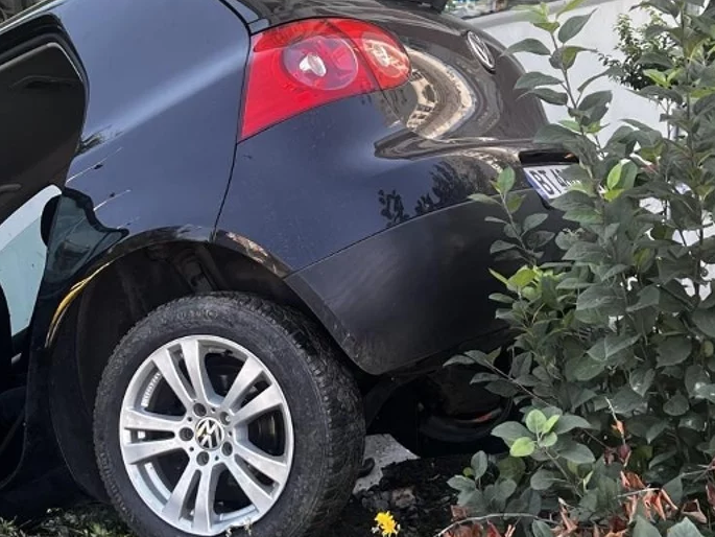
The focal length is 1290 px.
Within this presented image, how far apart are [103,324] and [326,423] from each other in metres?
0.82

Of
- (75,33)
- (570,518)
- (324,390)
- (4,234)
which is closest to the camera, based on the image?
(570,518)

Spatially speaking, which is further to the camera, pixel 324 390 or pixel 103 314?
pixel 103 314

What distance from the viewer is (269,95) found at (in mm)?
2942

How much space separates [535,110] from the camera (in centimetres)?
352

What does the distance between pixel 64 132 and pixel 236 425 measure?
162 cm

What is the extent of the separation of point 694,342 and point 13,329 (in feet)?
7.17

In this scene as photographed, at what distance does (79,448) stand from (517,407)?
1120 mm

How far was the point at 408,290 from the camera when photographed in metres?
2.85

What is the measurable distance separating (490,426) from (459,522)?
101cm

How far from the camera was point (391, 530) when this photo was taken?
270cm

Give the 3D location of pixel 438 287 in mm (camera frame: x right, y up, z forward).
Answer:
(176, -40, 2885)

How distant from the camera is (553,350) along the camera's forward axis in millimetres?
2598

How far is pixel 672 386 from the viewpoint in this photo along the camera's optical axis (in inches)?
100

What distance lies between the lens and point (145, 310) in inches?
132

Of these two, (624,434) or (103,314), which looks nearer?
(624,434)

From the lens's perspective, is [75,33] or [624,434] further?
[75,33]

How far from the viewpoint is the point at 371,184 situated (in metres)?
2.88

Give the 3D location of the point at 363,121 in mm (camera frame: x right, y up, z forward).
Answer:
(12, 336, 2944)

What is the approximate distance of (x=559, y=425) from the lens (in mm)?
2457

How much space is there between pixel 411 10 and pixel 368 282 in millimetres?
902

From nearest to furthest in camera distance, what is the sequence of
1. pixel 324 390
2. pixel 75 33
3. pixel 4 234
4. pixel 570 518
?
pixel 570 518
pixel 324 390
pixel 75 33
pixel 4 234

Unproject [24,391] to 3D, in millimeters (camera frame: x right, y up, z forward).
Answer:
(-939, -345, 3604)
